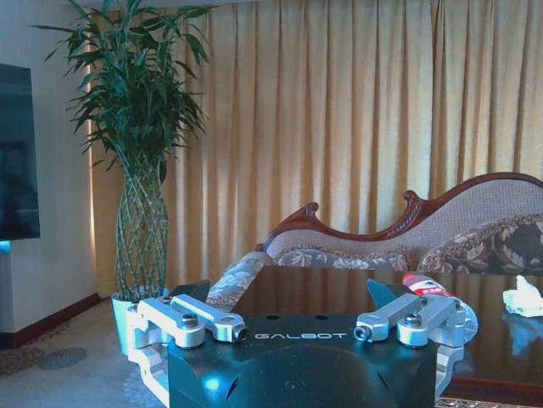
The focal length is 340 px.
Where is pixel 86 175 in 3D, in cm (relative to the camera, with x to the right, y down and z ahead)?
(-148.9, -25.9, 263.9)

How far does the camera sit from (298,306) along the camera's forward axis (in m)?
0.588

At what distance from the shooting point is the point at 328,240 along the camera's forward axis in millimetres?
1957

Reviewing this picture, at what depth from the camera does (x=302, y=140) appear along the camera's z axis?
250.6cm

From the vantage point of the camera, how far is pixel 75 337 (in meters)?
2.186

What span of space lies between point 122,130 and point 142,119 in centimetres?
12.3

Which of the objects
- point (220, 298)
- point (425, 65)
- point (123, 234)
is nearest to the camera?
point (220, 298)

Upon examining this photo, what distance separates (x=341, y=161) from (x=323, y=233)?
71.9 centimetres

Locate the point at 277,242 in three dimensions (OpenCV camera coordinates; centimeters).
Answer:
(2.2, 20.5, 199.0)

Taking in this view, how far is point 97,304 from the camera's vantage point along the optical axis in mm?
2732

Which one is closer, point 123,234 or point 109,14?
point 123,234

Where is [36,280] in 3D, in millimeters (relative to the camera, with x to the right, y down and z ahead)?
(-1583, 481, 2214)

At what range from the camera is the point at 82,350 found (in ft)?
6.658

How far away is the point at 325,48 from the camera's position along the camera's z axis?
2441 mm

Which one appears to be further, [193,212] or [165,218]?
[193,212]

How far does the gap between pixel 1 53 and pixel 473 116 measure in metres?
3.065

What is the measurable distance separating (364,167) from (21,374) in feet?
8.044

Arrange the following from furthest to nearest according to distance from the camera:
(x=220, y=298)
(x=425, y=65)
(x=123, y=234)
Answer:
1. (x=425, y=65)
2. (x=123, y=234)
3. (x=220, y=298)

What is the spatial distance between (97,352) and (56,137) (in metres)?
1.492

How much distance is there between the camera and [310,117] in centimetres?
248.7

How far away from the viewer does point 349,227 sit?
248.6 centimetres

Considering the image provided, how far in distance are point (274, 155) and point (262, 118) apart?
0.297 meters
